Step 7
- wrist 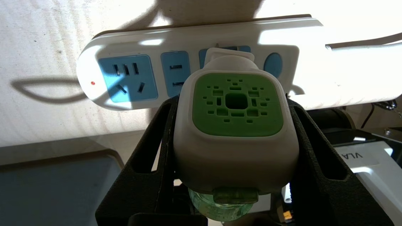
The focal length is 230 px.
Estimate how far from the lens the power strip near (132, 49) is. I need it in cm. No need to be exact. 15 cm
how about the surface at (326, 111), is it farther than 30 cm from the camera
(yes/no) yes
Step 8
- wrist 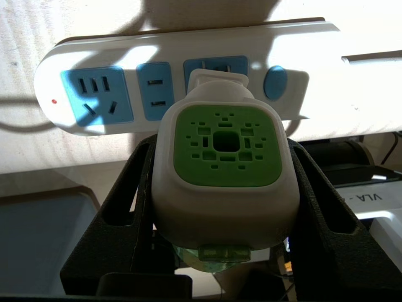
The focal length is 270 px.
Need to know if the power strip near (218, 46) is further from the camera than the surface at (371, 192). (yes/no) no
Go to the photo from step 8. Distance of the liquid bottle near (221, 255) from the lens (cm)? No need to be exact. 8 cm
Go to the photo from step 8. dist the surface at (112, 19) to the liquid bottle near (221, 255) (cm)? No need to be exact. 14 cm
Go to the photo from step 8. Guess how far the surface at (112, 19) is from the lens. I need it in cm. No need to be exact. 16 cm
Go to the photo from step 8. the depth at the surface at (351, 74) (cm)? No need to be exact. 18 cm
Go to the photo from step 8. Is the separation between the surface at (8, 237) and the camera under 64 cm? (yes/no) no
